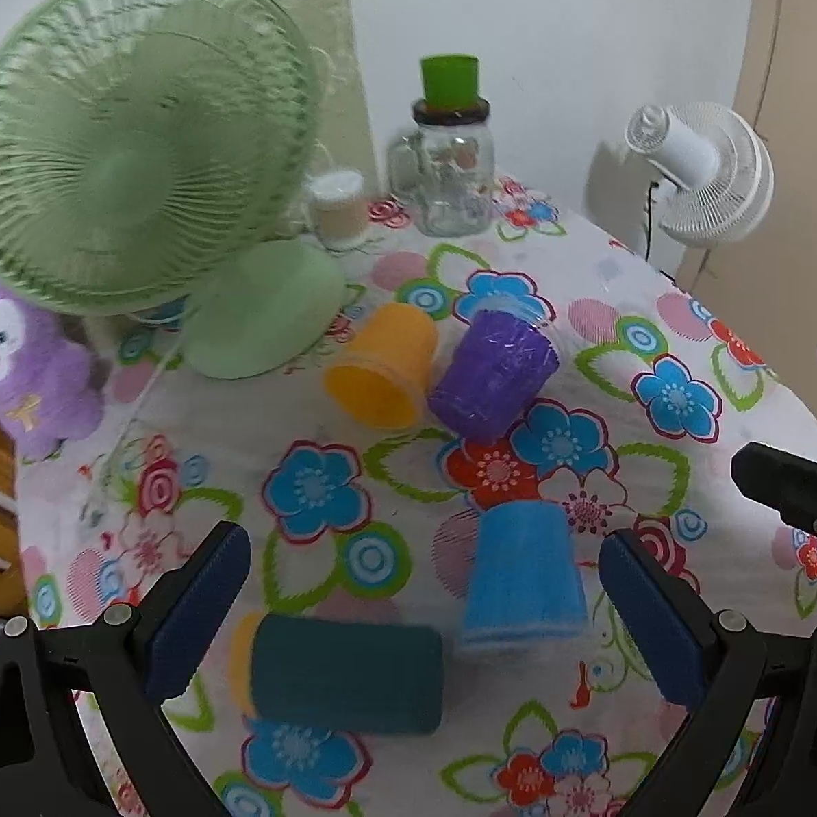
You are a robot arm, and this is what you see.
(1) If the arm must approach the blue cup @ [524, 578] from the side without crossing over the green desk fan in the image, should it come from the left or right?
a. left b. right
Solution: b. right
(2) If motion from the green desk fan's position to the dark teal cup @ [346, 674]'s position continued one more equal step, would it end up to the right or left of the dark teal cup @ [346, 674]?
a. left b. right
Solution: b. right
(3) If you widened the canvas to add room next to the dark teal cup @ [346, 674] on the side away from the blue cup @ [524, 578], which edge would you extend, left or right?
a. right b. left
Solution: b. left
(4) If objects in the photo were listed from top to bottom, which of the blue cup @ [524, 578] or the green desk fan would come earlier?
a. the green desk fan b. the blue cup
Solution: a. the green desk fan
